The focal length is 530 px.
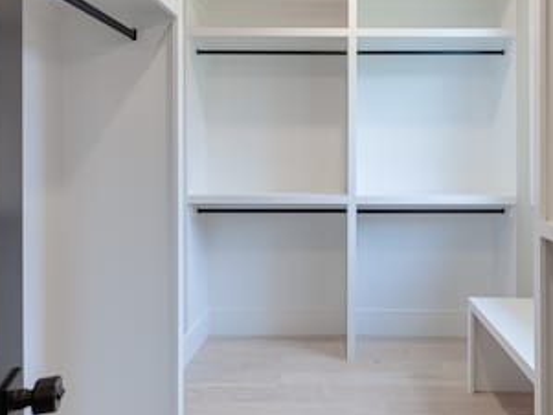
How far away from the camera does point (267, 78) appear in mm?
3072

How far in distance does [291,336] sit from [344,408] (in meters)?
0.91

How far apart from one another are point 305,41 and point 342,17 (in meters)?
0.35

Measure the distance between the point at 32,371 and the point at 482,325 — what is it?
1.76 meters

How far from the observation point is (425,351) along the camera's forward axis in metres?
2.90

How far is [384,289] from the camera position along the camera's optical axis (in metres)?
3.13

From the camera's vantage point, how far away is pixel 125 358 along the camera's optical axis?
1636mm

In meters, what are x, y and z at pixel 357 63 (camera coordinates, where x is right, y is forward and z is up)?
(0.45, 2.85, 0.80)

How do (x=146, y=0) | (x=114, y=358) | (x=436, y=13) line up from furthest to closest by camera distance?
(x=436, y=13), (x=114, y=358), (x=146, y=0)

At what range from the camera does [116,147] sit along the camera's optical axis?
158 cm

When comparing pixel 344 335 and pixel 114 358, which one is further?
pixel 344 335

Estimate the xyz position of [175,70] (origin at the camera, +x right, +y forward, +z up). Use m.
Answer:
(-0.28, 1.53, 0.40)

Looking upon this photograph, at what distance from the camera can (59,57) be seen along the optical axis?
1552 millimetres

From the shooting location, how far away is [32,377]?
1531 mm

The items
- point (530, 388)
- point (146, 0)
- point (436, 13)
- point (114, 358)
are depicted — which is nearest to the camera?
point (146, 0)

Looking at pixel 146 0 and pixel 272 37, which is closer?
pixel 146 0

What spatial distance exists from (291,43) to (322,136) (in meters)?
0.58

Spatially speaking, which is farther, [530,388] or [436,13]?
[436,13]

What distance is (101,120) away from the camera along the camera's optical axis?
1.57 metres

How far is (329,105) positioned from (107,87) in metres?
1.72

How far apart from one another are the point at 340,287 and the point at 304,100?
1.11 m

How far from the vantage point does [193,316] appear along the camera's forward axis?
3.00 m

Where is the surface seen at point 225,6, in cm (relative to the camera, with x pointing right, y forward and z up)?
(-29, 301, 116)
